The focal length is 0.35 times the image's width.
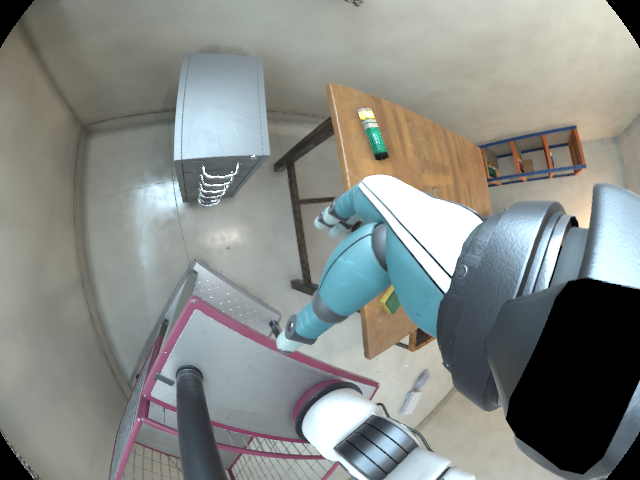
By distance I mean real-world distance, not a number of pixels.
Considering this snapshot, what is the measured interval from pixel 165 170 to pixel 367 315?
1160 mm

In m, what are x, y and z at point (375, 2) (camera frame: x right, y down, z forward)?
(0.185, -0.792, 0.430)

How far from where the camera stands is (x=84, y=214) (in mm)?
690

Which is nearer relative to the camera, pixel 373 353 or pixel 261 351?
pixel 261 351

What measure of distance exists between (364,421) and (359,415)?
0.016 meters

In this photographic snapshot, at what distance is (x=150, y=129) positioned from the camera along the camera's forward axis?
2.876ft

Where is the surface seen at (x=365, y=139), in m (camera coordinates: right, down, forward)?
(0.151, -0.334, 0.687)

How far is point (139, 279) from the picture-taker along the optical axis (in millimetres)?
863

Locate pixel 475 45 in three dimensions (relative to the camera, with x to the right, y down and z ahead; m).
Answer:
(0.699, -0.875, 0.560)

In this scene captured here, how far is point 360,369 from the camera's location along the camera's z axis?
5.256ft

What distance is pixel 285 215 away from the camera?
51.53 inches

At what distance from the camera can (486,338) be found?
0.111ft

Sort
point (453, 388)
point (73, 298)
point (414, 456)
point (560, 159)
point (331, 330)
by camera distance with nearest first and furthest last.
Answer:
point (414, 456) < point (73, 298) < point (331, 330) < point (560, 159) < point (453, 388)

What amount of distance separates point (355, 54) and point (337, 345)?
173.0cm

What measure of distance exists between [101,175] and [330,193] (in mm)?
1417

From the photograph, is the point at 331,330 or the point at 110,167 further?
the point at 331,330

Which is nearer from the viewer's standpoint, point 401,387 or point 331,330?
point 331,330

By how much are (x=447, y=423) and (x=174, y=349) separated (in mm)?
3599

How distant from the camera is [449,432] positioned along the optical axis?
186.8 centimetres

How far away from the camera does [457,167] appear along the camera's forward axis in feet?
3.571

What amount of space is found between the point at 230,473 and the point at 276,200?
4.746 ft

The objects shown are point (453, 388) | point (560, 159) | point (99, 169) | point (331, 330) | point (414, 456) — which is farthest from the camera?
point (453, 388)

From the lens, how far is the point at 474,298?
0.040 m
